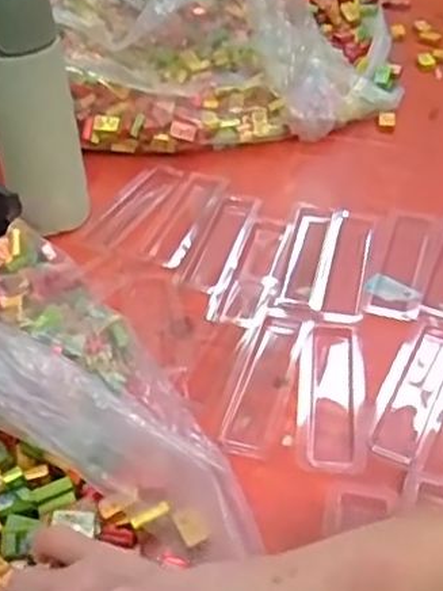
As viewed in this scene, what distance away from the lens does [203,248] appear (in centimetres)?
67.0

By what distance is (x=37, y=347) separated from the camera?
49.9 cm

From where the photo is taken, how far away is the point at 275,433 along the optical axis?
1.754 feet

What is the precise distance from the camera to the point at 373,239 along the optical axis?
26.93 inches

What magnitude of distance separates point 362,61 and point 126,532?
61.0 centimetres

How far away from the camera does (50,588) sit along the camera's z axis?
1.289 ft

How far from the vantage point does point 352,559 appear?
1.227 ft

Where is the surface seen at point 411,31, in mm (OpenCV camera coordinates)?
(241, -335, 960)

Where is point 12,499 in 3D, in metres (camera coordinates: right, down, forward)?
(-0.127, 0.124, 0.471)

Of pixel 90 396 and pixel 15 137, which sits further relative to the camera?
pixel 15 137

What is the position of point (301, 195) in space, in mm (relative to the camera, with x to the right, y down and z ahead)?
(76, -94, 720)

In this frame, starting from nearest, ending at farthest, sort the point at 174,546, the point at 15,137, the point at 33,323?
1. the point at 174,546
2. the point at 33,323
3. the point at 15,137

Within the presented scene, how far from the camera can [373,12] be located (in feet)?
3.135

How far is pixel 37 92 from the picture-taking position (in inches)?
24.35

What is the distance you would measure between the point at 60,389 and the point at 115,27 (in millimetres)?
570

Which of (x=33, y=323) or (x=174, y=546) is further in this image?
(x=33, y=323)

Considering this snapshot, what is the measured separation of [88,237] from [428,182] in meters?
0.329

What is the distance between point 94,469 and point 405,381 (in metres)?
0.237

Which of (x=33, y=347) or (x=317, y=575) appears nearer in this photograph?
(x=317, y=575)

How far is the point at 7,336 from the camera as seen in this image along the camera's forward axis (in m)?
0.498

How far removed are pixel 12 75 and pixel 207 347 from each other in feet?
0.866

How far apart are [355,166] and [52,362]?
40.0 centimetres

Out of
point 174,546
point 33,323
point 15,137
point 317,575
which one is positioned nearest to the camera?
point 317,575
